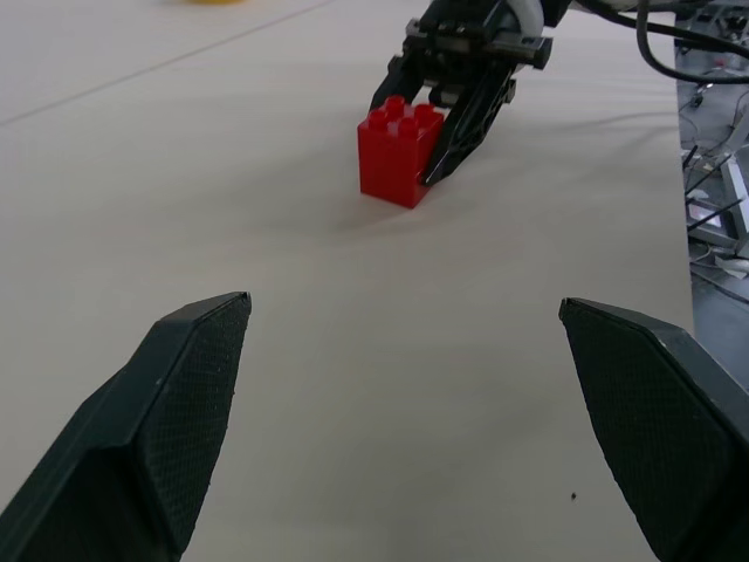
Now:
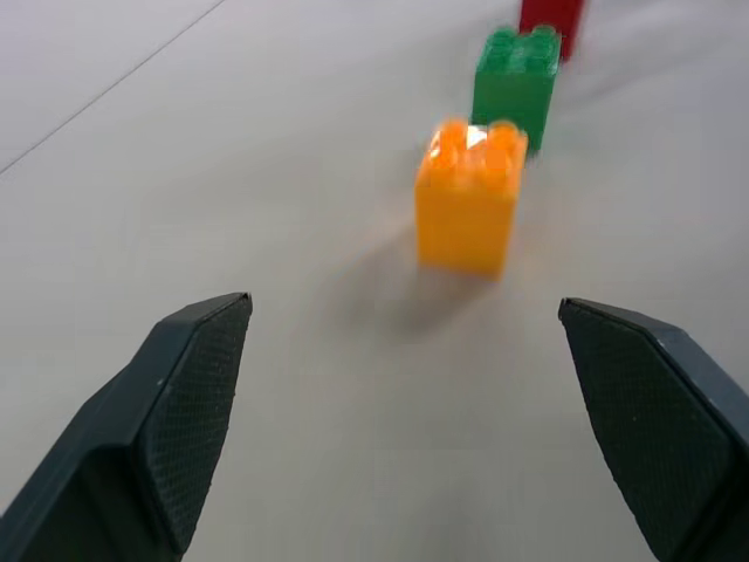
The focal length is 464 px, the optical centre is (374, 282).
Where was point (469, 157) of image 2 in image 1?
moved
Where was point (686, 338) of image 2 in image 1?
on the gripper
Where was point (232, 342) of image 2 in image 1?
on the gripper
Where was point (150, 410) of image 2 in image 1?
on the gripper
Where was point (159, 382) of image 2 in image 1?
on the gripper
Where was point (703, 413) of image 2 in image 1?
on the gripper
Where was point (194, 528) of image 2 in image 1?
on the gripper
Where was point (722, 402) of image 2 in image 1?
on the gripper
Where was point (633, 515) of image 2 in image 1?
on the gripper
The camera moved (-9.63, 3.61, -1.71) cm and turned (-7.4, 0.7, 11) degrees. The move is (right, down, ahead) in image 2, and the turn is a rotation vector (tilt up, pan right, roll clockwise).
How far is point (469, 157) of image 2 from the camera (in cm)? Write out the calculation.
Same point in image 1: it moved, so can't triangulate
Depth ~ 15.1 cm
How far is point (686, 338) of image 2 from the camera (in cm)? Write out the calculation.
Same point in image 1: it moves with the camera, so can't triangulate
Depth ~ 7.2 cm
